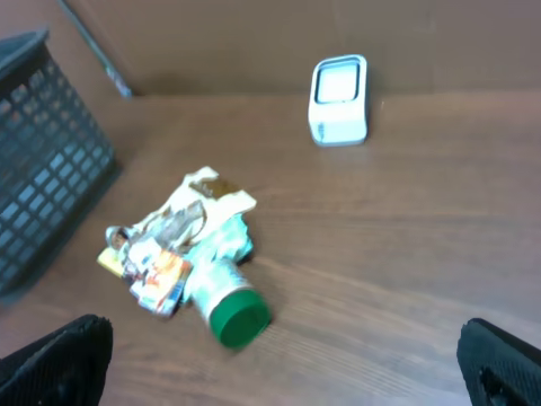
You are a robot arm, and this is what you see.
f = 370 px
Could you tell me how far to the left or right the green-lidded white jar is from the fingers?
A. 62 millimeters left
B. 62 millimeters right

A

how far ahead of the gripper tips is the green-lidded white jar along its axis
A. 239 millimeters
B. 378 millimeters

A

